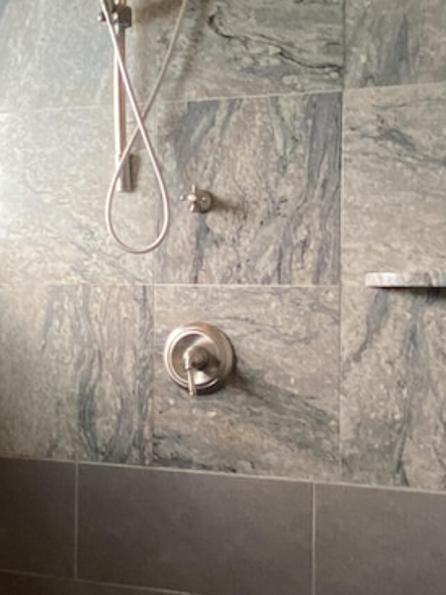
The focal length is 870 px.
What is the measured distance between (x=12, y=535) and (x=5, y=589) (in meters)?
0.13

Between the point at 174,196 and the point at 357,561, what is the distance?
2.88 feet

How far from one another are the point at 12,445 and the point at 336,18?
4.02 ft

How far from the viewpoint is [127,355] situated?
200 centimetres

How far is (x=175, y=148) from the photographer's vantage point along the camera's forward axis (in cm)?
197

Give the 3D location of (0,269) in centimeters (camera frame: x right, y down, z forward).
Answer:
(-54, -7, 208)

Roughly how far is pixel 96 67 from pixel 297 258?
653 mm

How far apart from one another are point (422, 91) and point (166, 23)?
0.58 m

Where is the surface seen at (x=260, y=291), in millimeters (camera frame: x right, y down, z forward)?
(78, -15, 1926)

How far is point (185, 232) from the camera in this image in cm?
197

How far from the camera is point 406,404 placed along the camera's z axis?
6.12ft

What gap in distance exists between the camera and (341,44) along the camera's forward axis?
6.18ft

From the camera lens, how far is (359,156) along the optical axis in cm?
188

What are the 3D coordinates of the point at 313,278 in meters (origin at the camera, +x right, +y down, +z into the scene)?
(0.19, -0.04, 1.90)

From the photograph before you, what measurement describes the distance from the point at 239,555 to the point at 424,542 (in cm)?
39

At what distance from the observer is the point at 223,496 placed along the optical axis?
1.95 metres

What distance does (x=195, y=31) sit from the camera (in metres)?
1.95

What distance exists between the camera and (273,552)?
1.93 metres
